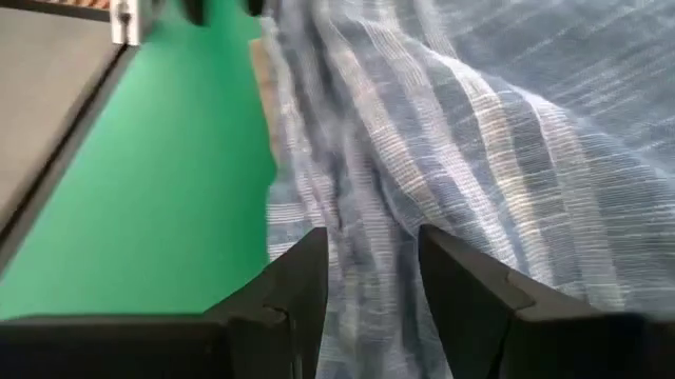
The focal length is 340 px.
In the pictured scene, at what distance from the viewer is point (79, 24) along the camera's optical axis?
26.8 cm

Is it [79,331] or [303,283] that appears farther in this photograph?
[303,283]

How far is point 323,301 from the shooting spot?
93mm

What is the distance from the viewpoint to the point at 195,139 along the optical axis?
21.9cm

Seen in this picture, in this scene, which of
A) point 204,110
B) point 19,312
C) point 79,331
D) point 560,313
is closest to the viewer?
point 79,331

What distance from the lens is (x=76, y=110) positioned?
0.23m

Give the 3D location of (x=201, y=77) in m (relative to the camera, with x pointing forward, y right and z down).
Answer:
(0.246, -0.097, -0.082)

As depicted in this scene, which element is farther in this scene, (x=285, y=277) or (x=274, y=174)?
(x=274, y=174)

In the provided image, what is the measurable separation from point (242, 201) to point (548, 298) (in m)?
0.17

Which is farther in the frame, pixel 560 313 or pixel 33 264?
pixel 33 264

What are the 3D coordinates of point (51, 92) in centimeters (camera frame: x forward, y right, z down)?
(23.4, -19.7, -6.8)

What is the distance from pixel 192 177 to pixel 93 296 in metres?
0.08

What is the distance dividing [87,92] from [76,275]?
134 millimetres

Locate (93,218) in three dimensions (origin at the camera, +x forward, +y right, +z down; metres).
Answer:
(0.190, -0.136, 0.016)

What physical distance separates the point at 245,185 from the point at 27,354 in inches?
6.78

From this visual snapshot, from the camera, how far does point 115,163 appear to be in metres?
0.21

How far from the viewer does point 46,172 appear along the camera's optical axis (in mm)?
203

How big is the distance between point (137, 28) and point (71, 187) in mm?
135

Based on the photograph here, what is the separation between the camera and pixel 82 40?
260mm

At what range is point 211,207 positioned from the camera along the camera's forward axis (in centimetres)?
19.7

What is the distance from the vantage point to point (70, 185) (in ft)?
0.65

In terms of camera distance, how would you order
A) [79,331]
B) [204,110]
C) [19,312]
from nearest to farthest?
[79,331], [19,312], [204,110]
